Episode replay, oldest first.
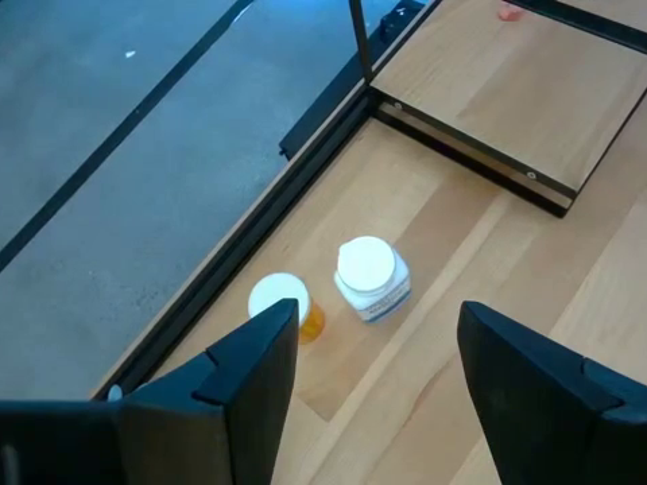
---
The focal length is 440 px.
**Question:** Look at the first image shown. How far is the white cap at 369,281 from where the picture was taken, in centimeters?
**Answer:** 28.8 cm

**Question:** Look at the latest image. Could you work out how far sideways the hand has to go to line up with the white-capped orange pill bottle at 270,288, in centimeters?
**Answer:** 6.2 cm left

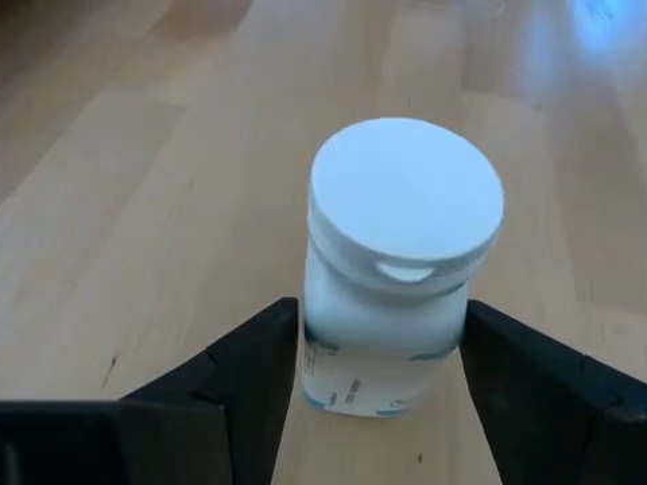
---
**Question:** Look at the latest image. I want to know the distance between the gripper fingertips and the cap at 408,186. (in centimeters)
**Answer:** 4.0 cm

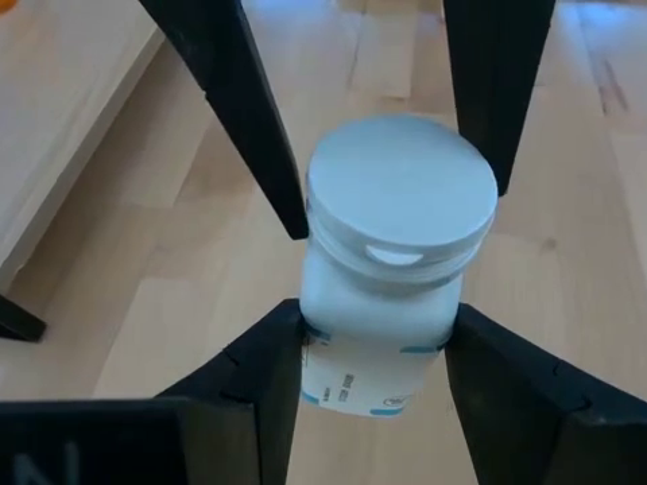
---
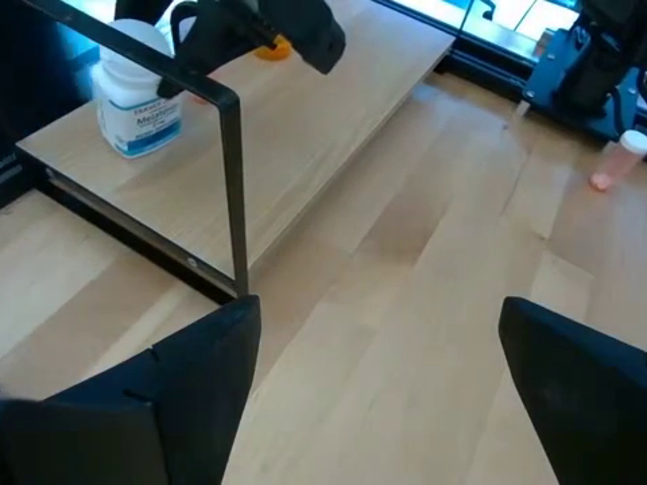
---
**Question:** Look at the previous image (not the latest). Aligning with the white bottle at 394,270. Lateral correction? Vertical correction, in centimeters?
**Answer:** 0.0 cm right, 2.3 cm up

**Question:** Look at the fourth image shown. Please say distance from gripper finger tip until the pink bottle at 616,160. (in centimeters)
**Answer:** 42.6 cm

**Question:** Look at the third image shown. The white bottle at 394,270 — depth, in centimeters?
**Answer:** 8.3 cm

